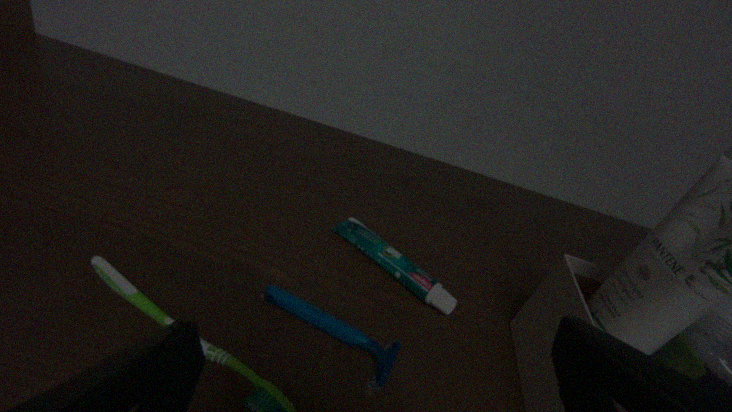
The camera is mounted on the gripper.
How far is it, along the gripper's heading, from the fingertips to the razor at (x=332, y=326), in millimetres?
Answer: 142
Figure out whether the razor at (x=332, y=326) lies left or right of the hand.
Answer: left
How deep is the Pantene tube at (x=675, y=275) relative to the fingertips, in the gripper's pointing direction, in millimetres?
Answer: 121
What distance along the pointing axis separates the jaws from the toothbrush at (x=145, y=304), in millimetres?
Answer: 133
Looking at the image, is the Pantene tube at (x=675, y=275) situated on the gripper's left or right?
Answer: right
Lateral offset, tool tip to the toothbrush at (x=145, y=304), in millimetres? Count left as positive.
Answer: +158
